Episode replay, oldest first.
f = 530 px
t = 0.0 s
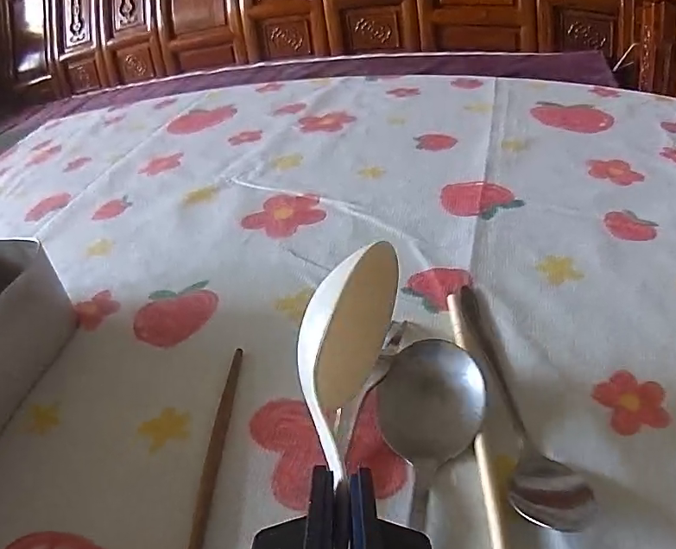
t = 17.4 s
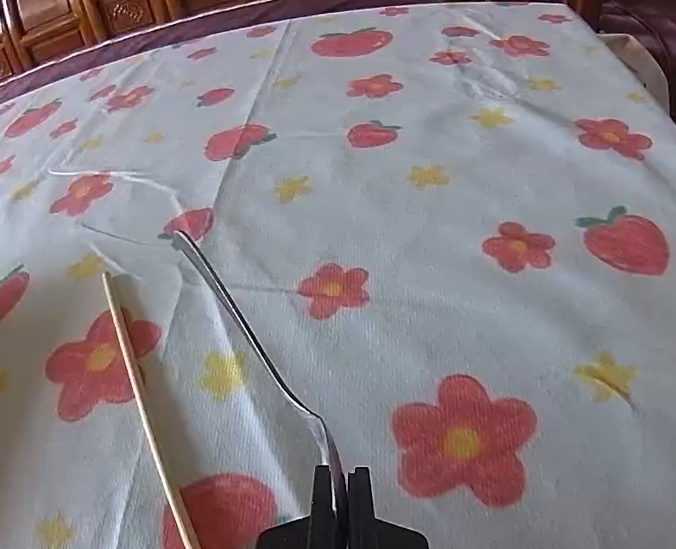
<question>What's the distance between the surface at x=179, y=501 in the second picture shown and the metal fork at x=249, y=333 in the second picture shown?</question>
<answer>Around 85 millimetres</answer>
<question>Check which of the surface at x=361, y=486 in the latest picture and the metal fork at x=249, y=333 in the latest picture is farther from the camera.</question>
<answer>The metal fork at x=249, y=333 in the latest picture</answer>
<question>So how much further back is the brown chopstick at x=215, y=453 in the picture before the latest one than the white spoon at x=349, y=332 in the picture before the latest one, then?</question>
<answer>Around 50 millimetres</answer>
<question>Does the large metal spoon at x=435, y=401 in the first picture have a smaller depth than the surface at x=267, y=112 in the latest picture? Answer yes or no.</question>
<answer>Yes</answer>
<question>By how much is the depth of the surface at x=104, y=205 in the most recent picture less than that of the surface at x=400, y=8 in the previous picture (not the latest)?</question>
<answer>759 millimetres</answer>
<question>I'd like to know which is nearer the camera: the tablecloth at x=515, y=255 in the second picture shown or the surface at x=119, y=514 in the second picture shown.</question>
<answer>The surface at x=119, y=514 in the second picture shown</answer>
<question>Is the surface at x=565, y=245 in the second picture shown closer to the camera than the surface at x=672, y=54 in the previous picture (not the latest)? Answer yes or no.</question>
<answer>Yes</answer>
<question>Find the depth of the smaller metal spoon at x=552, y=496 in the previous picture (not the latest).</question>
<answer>Around 155 millimetres</answer>
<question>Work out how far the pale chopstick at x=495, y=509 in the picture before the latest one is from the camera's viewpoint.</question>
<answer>Around 161 millimetres</answer>
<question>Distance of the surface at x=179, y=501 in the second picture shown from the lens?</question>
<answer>Around 186 millimetres</answer>
